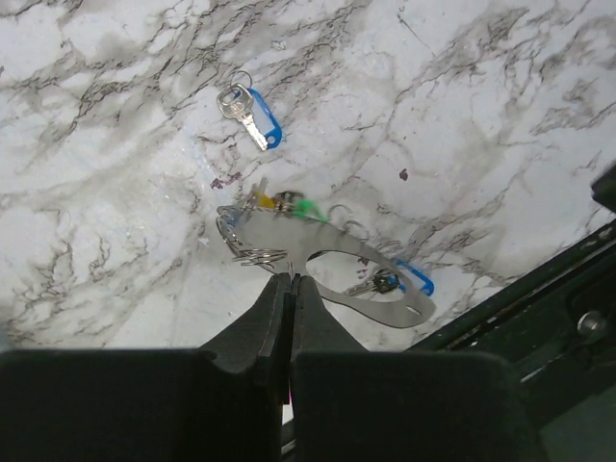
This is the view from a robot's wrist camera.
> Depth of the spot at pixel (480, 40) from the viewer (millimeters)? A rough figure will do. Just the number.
308
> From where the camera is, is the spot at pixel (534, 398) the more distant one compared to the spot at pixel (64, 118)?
Yep.
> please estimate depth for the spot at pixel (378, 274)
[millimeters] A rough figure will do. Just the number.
326
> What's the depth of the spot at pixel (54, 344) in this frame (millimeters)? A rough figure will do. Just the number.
295
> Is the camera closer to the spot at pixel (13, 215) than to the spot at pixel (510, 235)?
Yep.
